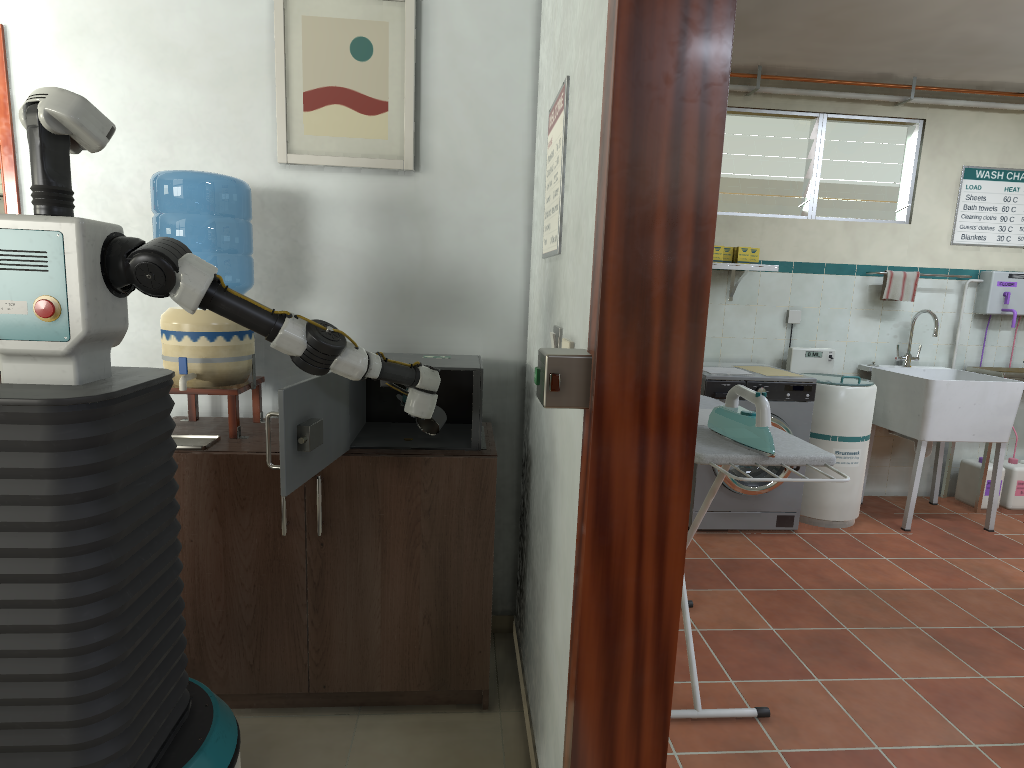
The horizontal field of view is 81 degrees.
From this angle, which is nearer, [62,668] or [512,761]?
[62,668]

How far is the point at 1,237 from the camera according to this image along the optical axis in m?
1.05

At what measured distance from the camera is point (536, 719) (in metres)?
1.59

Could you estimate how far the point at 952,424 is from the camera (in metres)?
3.23

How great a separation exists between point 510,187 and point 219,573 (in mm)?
1450

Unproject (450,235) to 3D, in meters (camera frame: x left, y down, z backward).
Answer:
(0.202, -0.488, -1.974)

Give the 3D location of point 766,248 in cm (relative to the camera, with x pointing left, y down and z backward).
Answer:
(-151.9, -80.9, -358.1)

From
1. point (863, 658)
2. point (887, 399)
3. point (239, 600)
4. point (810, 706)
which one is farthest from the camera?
point (887, 399)

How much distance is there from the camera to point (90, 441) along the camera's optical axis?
1.04 meters

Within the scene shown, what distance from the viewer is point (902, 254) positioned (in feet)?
11.98

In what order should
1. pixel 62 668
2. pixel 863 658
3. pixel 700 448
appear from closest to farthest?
pixel 62 668, pixel 700 448, pixel 863 658

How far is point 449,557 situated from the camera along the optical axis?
1.71 meters

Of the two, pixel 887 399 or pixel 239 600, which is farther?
pixel 887 399

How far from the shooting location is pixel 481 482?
5.500 feet

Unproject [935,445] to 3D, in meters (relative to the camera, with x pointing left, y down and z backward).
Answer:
(-2.742, 0.398, -3.885)

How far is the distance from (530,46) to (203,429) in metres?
1.57

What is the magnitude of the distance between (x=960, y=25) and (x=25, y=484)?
3.76 metres

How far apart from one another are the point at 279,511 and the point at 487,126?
4.369ft

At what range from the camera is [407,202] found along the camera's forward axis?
76.59 inches

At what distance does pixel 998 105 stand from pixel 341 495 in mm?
4213

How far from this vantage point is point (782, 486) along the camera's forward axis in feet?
10.52

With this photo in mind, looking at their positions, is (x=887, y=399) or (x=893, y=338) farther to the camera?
(x=893, y=338)

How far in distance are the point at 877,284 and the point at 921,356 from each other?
1.842ft
